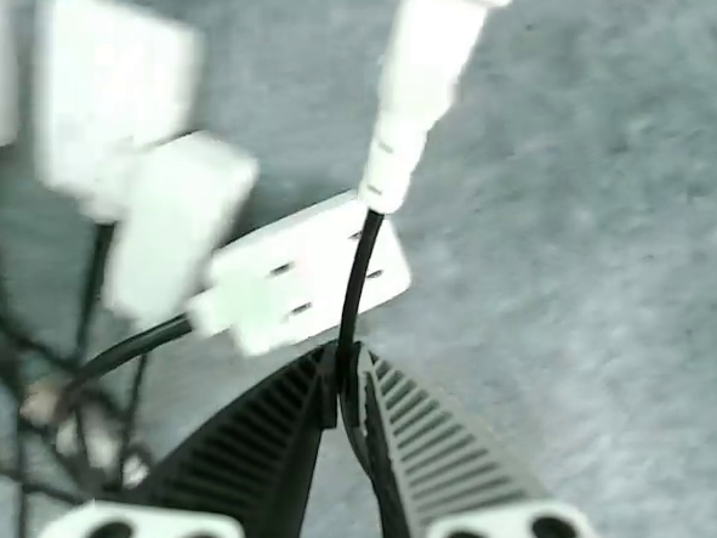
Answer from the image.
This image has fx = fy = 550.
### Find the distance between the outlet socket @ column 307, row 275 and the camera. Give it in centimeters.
Around 14.1 cm.

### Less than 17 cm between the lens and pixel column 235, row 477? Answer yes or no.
yes

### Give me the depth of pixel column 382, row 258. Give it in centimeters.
It's roughly 14.5 cm from the lens.

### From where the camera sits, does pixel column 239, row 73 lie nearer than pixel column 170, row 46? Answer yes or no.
no

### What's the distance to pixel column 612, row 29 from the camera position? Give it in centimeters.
It's roughly 13.9 cm from the lens.

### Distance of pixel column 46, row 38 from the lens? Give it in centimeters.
Roughly 12.9 cm from the viewpoint.

